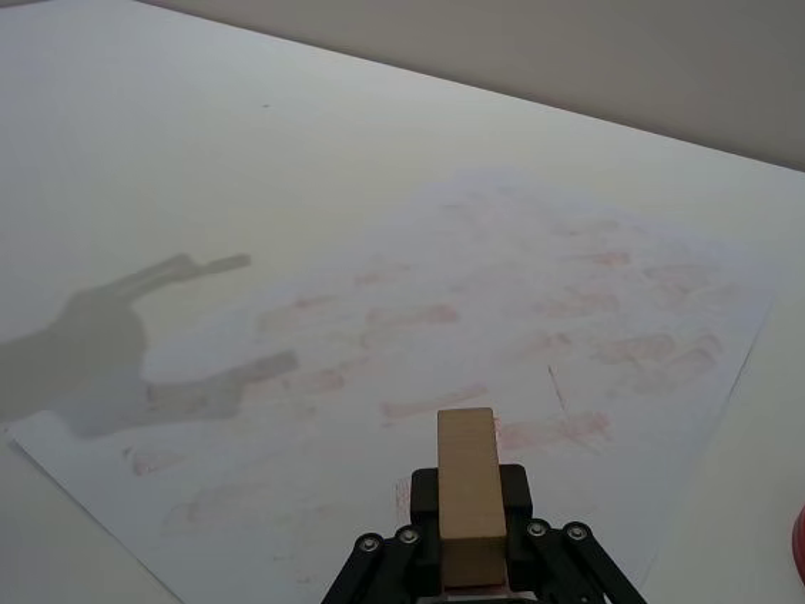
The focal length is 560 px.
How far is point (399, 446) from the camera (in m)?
0.21
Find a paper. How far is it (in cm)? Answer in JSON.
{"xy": [510, 295], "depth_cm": 27.8}
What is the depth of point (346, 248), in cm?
30.4
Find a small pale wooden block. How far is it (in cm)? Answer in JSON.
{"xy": [473, 523], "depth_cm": 15.2}
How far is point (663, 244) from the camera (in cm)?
31.4
